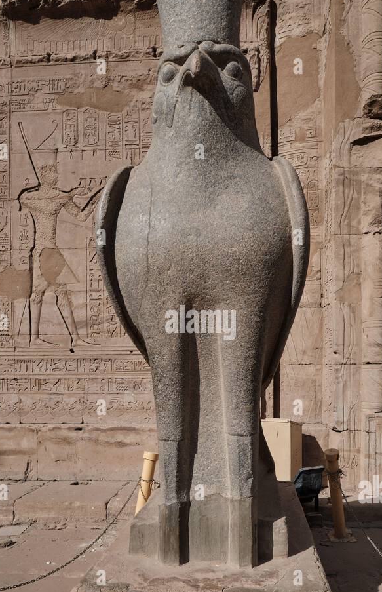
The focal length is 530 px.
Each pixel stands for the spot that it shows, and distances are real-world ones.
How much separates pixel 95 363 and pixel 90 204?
2.15m

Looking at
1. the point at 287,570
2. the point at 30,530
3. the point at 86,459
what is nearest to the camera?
the point at 287,570

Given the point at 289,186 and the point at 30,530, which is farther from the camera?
the point at 30,530

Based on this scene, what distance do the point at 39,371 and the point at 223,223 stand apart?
529cm

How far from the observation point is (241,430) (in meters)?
2.64

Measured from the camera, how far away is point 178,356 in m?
2.71

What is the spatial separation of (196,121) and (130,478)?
5.06 m

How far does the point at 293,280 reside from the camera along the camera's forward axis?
2.72 meters

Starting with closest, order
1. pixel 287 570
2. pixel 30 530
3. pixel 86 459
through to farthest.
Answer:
pixel 287 570 → pixel 30 530 → pixel 86 459

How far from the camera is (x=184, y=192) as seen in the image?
8.85 feet

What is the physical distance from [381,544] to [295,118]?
5.17 metres

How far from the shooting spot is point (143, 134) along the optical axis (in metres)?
7.40

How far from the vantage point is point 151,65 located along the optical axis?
7492mm

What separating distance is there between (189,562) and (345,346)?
3858 millimetres

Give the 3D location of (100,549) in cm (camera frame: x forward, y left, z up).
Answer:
(300, 53, -149)

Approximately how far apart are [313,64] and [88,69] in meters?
2.97

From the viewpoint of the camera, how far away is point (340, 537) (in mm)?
4579

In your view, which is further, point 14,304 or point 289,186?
point 14,304

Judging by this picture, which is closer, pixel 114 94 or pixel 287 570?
pixel 287 570

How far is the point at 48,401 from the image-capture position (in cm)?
717

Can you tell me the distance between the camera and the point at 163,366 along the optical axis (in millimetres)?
2725

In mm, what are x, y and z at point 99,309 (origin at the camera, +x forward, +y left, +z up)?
(7270, 1243, -189)

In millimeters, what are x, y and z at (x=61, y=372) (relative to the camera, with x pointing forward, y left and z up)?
(7213, 1758, -1042)
